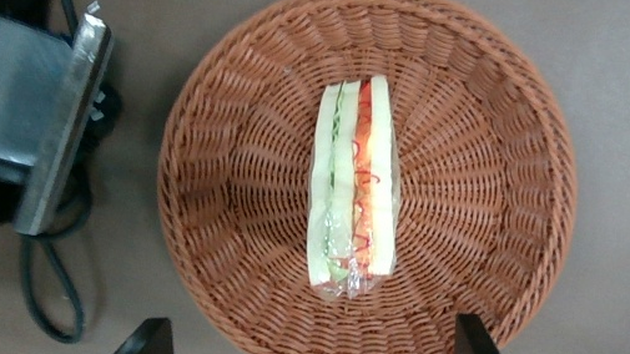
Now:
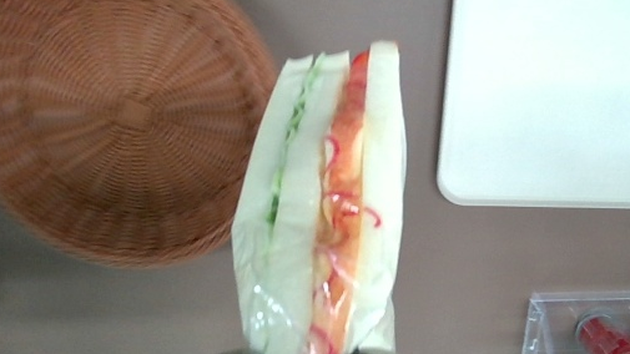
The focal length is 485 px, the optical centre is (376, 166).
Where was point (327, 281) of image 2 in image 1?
moved
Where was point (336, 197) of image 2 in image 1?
moved
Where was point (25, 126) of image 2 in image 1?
[231, 156]
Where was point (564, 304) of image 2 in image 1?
out of view
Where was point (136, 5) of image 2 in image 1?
[426, 66]
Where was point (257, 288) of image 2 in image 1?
moved
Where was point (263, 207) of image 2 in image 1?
moved
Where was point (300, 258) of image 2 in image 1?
moved
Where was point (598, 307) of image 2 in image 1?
out of view
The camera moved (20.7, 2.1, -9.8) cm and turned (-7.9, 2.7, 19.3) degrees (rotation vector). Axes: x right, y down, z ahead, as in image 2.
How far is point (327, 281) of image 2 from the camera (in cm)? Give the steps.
Same point in image 1: it moved, so can't triangulate
Depth by eye ≈ 11.9 cm
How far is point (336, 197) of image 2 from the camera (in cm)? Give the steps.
Same point in image 1: it moved, so can't triangulate
Depth by eye ≈ 12.8 cm
